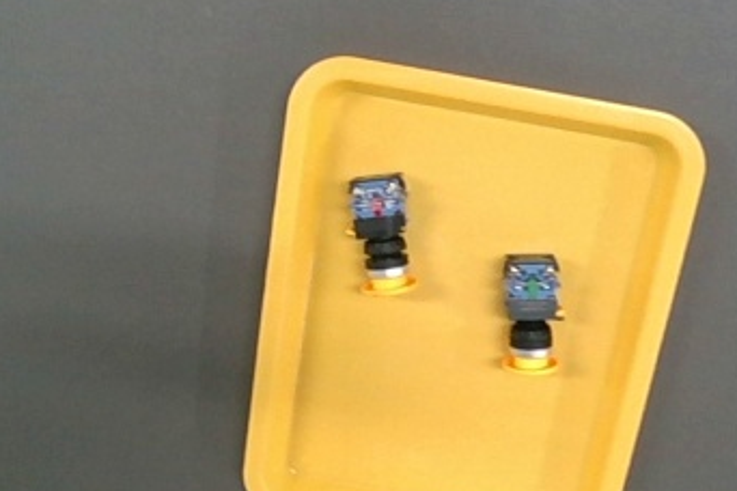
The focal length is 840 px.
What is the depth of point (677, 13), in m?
0.52
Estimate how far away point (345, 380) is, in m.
0.60
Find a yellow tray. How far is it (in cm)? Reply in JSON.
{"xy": [395, 431], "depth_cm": 61.1}
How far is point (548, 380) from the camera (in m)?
0.59
